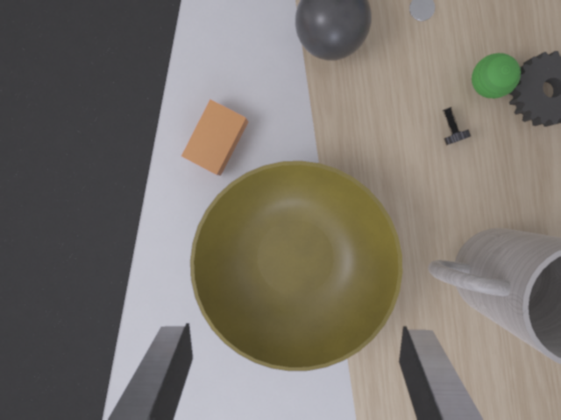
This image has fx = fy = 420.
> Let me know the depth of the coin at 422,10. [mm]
Somewhere near 340mm.
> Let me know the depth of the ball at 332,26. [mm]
Somewhere near 293mm.
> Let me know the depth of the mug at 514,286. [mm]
Somewhere near 253mm.
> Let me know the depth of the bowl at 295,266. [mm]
Somewhere near 350mm.
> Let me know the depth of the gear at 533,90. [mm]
Somewhere near 328mm.
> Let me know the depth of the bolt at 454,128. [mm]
Somewhere near 333mm.
